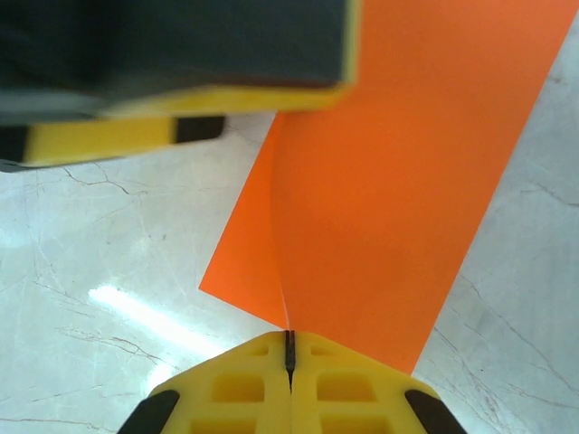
Which one is closer to the lens, the point at (x=31, y=163) or the point at (x=60, y=271), in this image? Answer: Looking at the point at (x=31, y=163) and the point at (x=60, y=271), the camera sits closer to the point at (x=31, y=163).
Estimate depth: the paper at (x=398, y=181). I need it in inches. Answer: The distance from the camera to the paper at (x=398, y=181) is 6.0in.
What's the z-distance of the point at (x=259, y=145) from the camera (inches)? Answer: From the look of it, the point at (x=259, y=145) is 6.2in from the camera.
how far is it the point at (x=60, y=271) to the paper at (x=398, y=181)
I need it in inches. Answer: Taking depth into account, the point at (x=60, y=271) and the paper at (x=398, y=181) are 6.2in apart.
